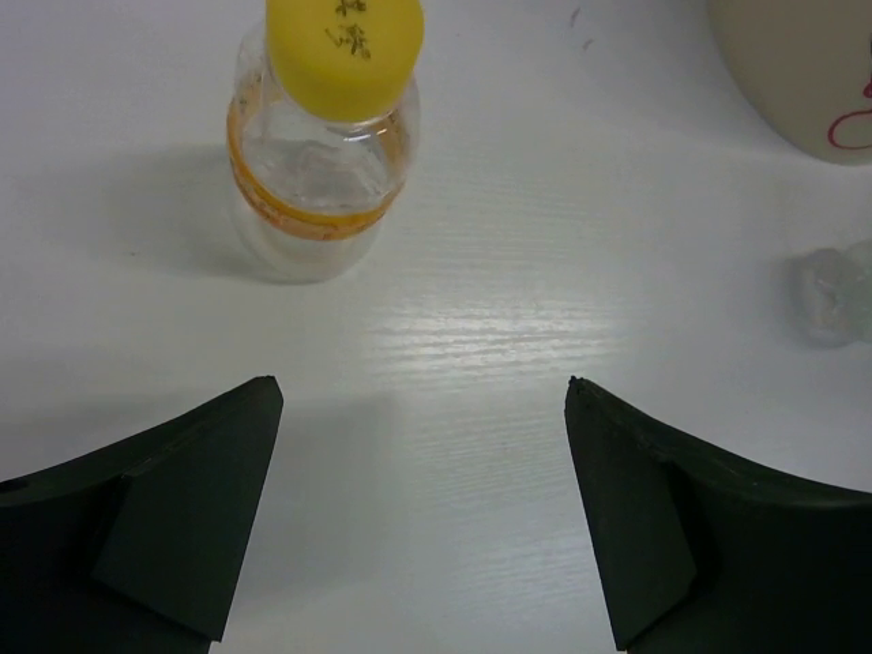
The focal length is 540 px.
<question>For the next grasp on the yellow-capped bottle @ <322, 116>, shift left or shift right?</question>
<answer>Looks like left.</answer>
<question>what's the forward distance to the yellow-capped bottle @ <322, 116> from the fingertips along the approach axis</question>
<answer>Still 29 mm.</answer>
